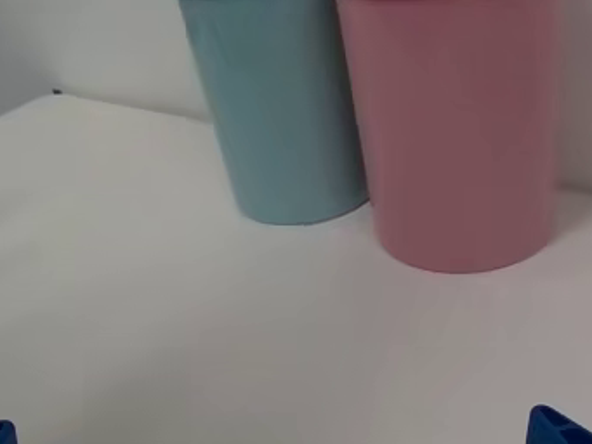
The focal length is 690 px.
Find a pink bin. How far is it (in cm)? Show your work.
Position in the image: (457, 71)
Edges: (357, 115), (555, 90)
Span in pixels = √((555 - 357)² + (115 - 90)²) = 200 px
Physical span ≈ 13.9 cm
Depth = focal length × physical span / span in pixels = 690 × 13.9 / 200 = 48.0 cm
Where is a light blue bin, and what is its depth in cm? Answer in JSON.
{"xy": [266, 45], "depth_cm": 53.7}
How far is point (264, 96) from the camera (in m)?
0.565
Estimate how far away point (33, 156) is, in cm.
90.9
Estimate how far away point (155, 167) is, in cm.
80.6
